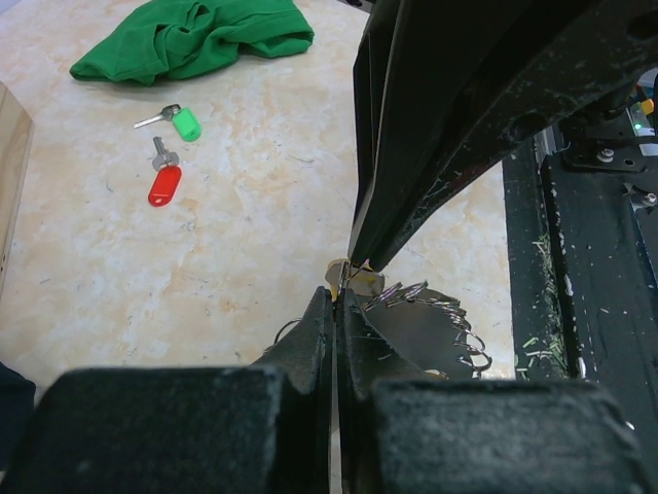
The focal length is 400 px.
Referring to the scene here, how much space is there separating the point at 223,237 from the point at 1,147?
9.05 inches

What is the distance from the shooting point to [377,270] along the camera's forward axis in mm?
151

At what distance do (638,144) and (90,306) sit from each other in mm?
492

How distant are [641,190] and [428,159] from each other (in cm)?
33.1

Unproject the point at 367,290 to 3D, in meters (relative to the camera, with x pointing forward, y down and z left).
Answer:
(0.161, 0.017, -0.013)

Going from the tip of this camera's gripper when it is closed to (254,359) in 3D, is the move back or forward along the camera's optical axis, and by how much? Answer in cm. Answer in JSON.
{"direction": "forward", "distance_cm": 12.7}

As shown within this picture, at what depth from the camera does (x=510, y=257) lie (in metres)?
0.34

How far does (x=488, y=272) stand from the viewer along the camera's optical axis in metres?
0.31

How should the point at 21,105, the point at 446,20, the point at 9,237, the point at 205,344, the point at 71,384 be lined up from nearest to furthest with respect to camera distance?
the point at 71,384 → the point at 446,20 → the point at 205,344 → the point at 9,237 → the point at 21,105

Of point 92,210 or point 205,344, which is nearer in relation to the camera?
point 205,344

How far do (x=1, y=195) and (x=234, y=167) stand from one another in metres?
0.20

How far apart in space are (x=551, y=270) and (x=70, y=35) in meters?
0.66

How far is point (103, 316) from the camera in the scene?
0.30m

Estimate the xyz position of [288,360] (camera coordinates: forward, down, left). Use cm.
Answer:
(8.3, 2.3, 1.0)

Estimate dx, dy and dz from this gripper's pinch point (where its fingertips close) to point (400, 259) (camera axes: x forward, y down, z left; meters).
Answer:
(0.170, -0.010, -0.051)

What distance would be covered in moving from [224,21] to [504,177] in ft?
1.18

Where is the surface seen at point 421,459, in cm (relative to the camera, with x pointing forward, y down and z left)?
(3.0, 1.6, -0.6)

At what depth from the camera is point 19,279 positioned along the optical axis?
319 mm

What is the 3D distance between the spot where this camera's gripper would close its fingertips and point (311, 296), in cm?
15.5

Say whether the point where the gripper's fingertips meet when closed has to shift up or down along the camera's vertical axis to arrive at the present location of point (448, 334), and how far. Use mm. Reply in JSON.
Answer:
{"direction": "down", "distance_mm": 20}

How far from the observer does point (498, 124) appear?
9.5cm

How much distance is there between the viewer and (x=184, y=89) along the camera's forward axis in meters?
0.46

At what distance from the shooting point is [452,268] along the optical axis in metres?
0.31

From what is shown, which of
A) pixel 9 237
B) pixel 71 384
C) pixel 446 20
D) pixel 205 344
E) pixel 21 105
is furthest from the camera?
pixel 21 105

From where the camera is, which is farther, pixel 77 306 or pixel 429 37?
pixel 77 306

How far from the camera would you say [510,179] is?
0.39 metres

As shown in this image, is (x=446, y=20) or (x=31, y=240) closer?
(x=446, y=20)
